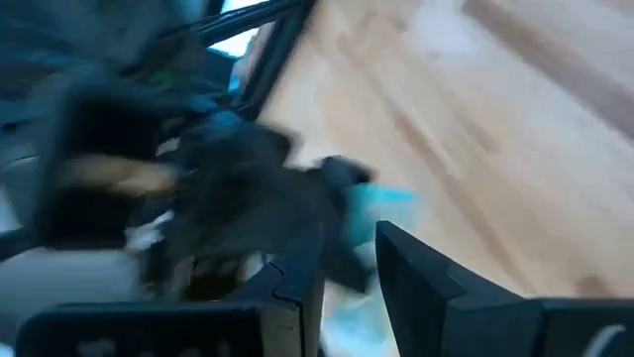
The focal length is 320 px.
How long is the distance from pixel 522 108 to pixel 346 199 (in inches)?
6.02

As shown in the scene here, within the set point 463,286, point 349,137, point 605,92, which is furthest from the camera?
point 349,137

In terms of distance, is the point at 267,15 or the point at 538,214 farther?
the point at 267,15

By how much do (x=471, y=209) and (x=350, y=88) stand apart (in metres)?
0.195

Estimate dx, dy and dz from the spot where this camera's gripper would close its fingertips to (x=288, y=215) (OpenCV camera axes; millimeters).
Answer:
(-24, -4, 16)

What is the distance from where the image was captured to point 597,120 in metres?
0.178

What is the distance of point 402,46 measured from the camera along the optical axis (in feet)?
0.995

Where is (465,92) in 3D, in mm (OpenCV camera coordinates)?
(109, -66, 246)

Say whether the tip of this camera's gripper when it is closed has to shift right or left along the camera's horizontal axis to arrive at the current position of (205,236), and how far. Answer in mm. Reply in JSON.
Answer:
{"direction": "left", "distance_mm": 58}

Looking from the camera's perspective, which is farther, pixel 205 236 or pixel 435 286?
pixel 205 236

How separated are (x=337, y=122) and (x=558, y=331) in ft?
1.143

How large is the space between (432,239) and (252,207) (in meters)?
0.176

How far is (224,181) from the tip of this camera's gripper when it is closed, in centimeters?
5.5

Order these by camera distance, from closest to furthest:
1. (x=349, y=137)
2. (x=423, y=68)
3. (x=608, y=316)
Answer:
(x=608, y=316) < (x=423, y=68) < (x=349, y=137)

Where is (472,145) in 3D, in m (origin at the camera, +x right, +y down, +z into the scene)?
(0.111, -0.025, 0.237)

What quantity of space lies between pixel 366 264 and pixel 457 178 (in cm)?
15.0

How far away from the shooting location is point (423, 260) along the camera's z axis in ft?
0.247

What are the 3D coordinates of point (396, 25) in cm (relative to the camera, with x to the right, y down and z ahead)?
(7.2, -15.0, 31.4)

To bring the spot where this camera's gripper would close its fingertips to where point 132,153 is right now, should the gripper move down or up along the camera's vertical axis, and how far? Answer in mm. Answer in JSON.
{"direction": "up", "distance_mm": 28}

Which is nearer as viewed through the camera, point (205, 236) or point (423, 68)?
point (205, 236)

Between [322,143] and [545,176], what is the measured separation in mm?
244

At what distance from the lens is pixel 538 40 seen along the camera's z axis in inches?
8.18

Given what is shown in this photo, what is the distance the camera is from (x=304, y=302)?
6.1 centimetres

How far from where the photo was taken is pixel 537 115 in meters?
0.203

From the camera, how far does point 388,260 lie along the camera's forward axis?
89 millimetres

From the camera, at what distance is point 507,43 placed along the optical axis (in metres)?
0.224

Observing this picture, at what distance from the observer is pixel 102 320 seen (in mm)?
35
